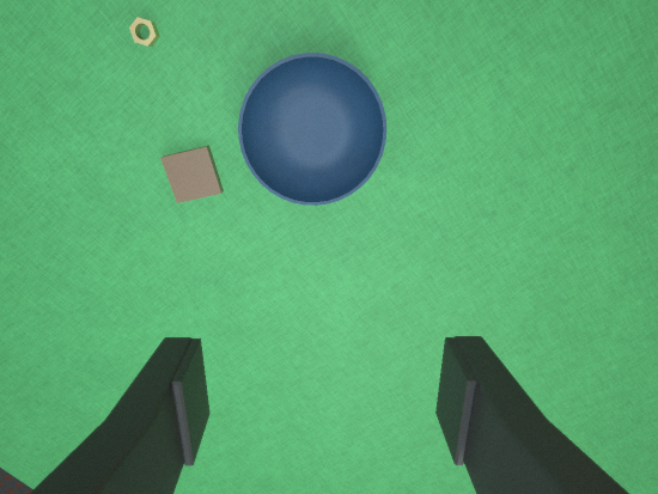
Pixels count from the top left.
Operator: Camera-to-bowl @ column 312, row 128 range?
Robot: The camera is 38.0 centimetres from the bowl @ column 312, row 128.
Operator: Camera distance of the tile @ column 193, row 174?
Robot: The tile @ column 193, row 174 sits about 38.8 centimetres away.
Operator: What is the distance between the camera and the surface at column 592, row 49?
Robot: Somewhere near 36.4 centimetres.
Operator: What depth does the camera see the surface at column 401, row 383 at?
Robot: 50.1 centimetres from the camera.
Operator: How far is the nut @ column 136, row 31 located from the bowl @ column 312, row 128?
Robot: Straight line: 16.7 centimetres.
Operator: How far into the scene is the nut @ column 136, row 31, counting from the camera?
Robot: Its depth is about 34.4 centimetres.
